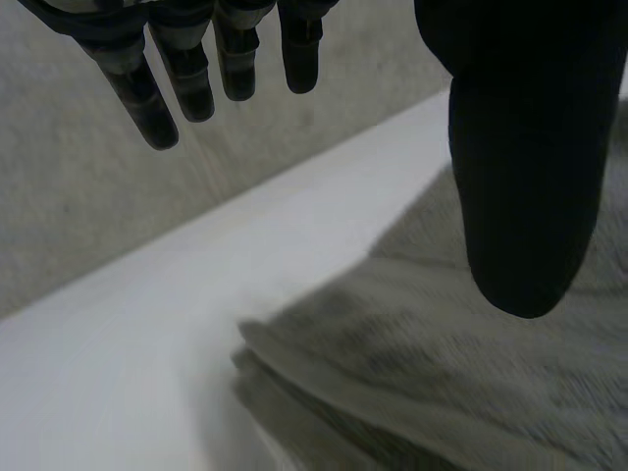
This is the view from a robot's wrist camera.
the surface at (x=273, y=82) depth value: 67.6 centimeters
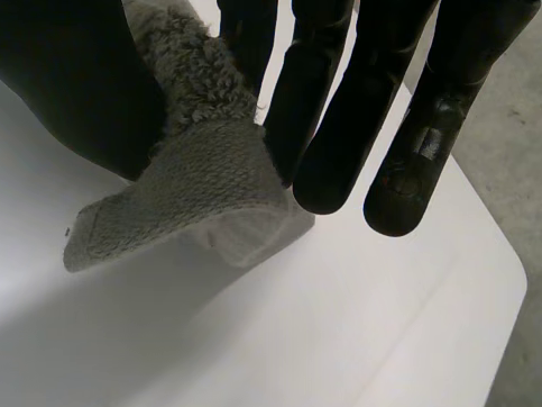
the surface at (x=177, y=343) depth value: 28.7 centimeters
